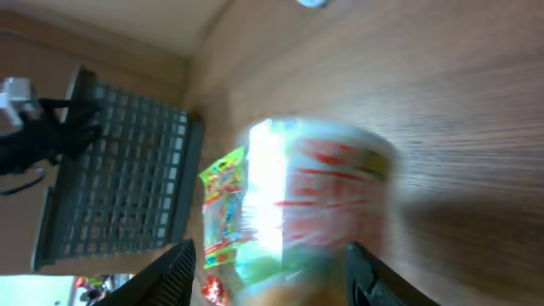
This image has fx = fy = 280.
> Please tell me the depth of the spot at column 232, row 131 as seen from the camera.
20.7 in
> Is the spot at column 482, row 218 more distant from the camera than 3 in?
yes
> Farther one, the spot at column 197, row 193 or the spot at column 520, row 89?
the spot at column 197, row 193
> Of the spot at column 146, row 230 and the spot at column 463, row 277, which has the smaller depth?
the spot at column 463, row 277
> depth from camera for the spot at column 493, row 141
6.6 in
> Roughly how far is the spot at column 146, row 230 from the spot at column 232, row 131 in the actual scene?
12.4 in
